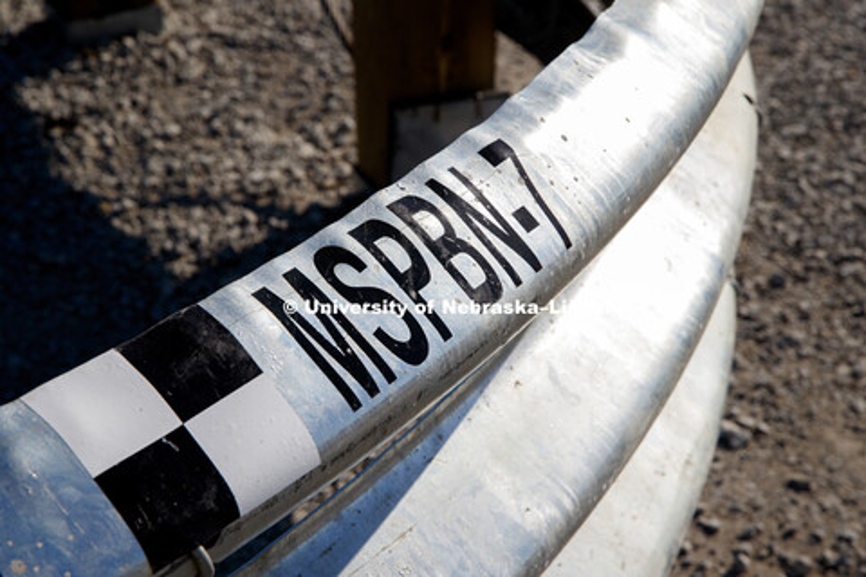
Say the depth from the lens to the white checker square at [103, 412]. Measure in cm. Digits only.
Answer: 61.3
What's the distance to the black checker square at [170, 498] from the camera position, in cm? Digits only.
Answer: 59.7
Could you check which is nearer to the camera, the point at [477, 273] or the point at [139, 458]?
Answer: point at [139, 458]
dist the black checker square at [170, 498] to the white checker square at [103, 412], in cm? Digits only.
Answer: 5.2
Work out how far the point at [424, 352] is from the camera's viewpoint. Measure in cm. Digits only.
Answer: 67.5
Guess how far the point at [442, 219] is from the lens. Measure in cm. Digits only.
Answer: 71.1
